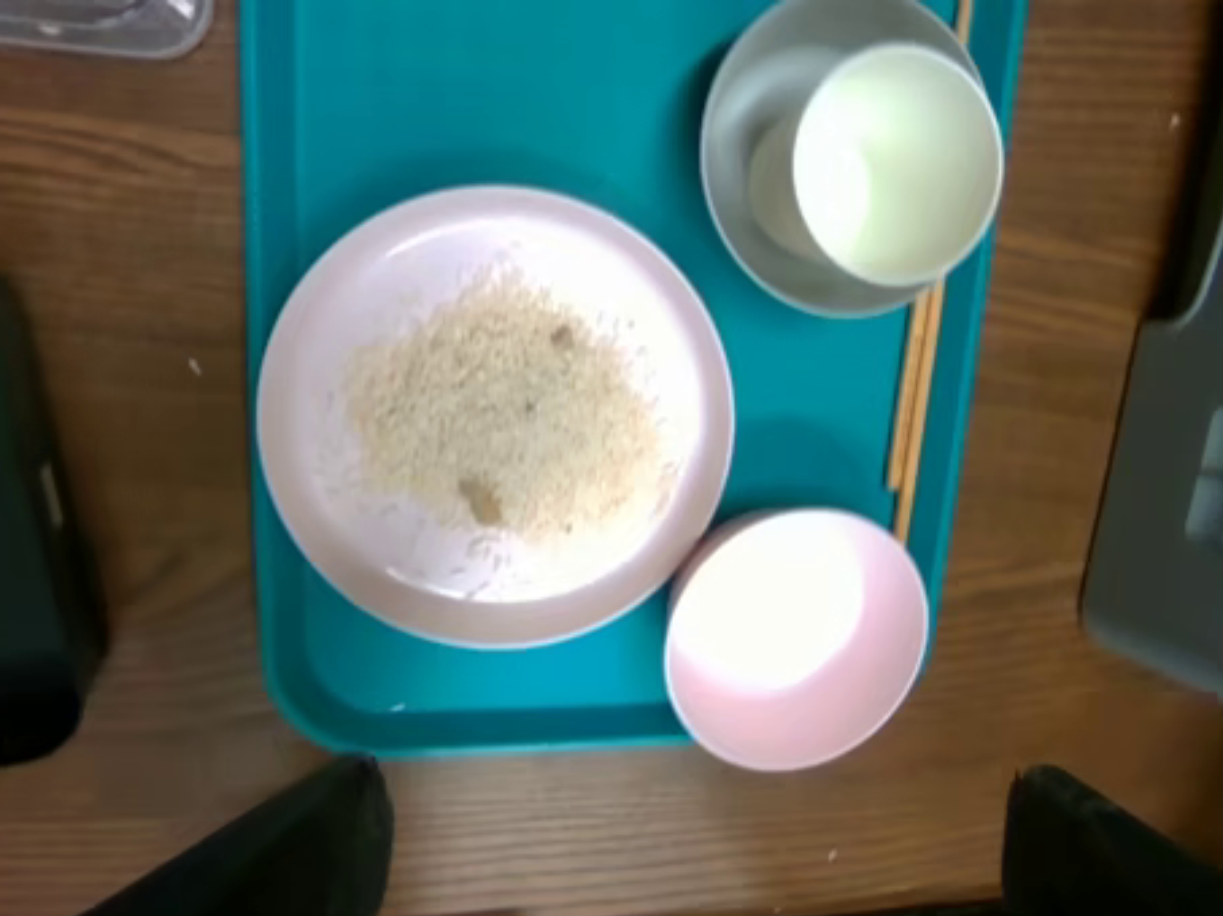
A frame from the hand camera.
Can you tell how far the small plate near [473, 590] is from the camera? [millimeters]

Approximately 380 mm.

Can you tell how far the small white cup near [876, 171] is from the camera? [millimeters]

Approximately 311 mm.

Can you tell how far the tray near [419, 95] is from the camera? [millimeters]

Approximately 331 mm.

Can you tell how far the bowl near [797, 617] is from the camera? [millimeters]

Approximately 422 mm.

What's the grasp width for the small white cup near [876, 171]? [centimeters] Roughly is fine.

It's about 8 cm across.

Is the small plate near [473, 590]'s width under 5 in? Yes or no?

no

